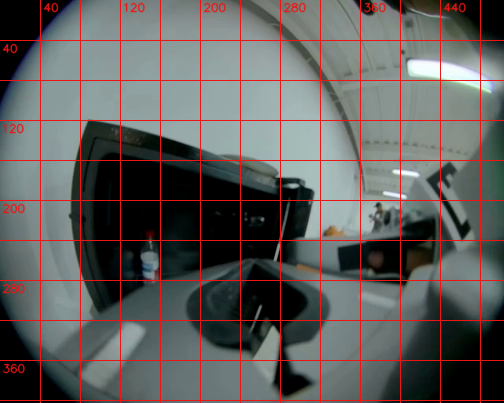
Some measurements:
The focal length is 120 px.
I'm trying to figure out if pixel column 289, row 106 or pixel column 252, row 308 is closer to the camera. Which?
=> Pixel column 252, row 308.
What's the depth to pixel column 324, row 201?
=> 1291 mm.
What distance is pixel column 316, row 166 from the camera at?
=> 1051 mm.
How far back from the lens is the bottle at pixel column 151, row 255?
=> 309 mm.
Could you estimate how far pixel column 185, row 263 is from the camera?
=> 429 mm.
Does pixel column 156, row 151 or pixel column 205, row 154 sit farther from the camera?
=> Pixel column 205, row 154.
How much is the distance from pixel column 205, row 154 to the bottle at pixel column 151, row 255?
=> 408 mm.
